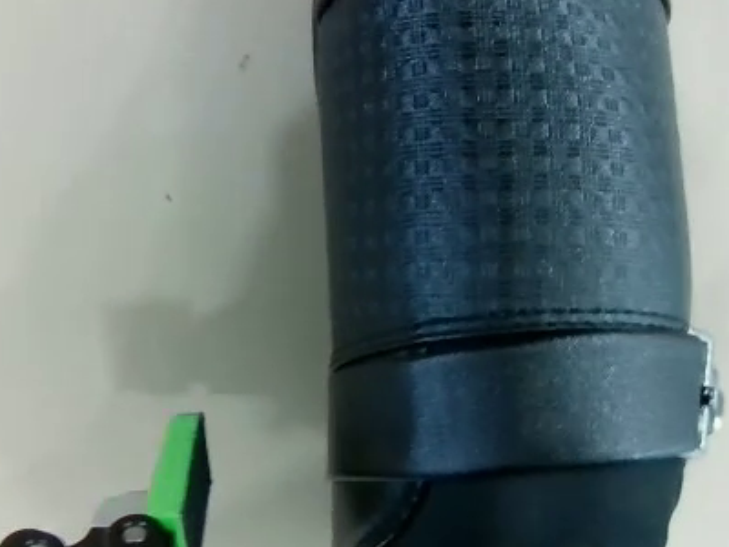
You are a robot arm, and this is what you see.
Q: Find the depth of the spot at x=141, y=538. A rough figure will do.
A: 4 inches.
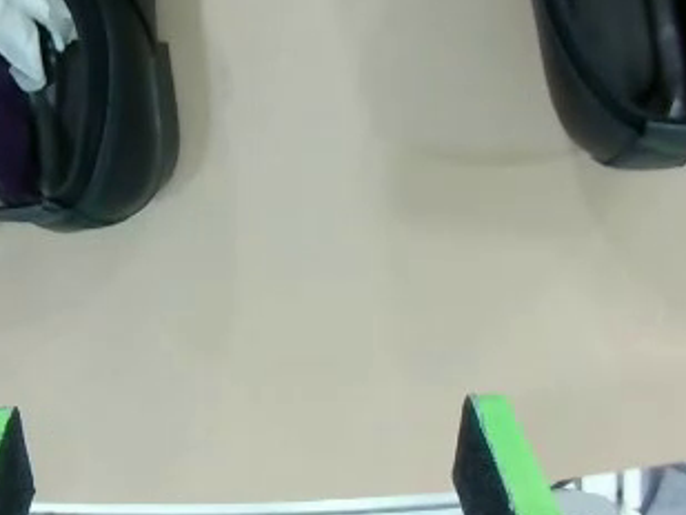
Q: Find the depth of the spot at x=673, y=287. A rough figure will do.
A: 14 inches.
